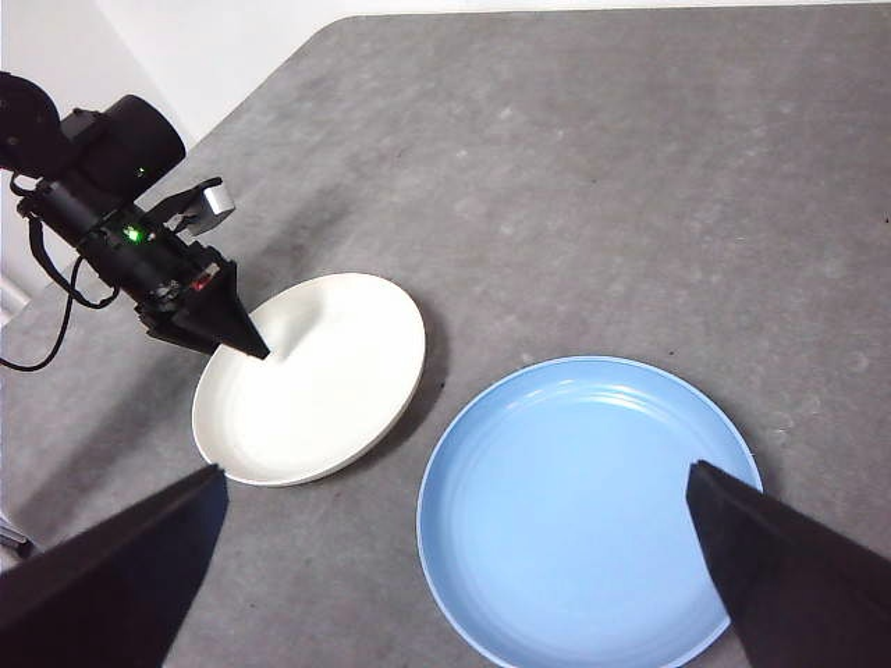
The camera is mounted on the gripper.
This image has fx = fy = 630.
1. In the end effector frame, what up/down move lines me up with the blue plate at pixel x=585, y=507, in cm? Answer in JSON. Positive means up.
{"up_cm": -16.6}
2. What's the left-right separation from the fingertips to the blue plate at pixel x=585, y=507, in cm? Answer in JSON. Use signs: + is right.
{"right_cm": 7.8}
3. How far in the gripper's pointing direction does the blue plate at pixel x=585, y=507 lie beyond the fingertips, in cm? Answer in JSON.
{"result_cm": 21.4}
